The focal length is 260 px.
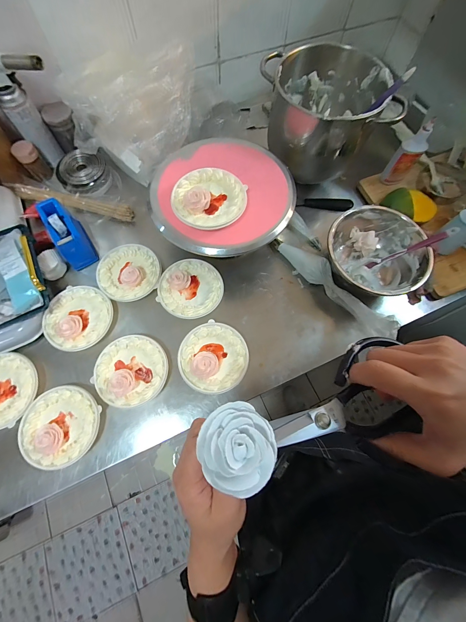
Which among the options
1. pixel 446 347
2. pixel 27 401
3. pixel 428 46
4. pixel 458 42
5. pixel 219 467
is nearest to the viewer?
pixel 219 467

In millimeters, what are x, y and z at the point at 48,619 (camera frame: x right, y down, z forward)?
(-668, 1118, 957)

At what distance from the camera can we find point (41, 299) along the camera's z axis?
1.701 ft

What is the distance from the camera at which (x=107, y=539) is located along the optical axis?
1052 millimetres

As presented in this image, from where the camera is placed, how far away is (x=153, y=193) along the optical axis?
526 mm

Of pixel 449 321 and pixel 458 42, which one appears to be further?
pixel 449 321

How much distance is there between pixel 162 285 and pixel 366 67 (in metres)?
0.63

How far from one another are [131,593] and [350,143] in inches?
63.13

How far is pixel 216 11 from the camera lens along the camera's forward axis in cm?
61.0

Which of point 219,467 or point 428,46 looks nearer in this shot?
point 219,467

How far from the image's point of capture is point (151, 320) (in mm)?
560

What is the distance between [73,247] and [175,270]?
0.708ft

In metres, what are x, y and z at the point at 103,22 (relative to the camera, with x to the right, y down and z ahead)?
(-0.271, -0.605, 0.555)

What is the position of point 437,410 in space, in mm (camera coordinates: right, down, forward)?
(141, 68, 183)

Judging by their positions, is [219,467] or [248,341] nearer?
[219,467]

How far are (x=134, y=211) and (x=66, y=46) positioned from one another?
0.34m

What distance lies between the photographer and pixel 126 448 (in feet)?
1.60

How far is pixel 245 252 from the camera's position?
21.94 inches

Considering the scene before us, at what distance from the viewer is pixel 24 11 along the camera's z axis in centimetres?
49.7

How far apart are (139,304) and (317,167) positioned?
51.0 cm

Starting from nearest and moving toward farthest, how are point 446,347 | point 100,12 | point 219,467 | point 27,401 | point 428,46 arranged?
point 219,467 → point 446,347 → point 27,401 → point 100,12 → point 428,46

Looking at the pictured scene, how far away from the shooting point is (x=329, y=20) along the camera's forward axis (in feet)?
2.35

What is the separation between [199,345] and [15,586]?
1.30 m
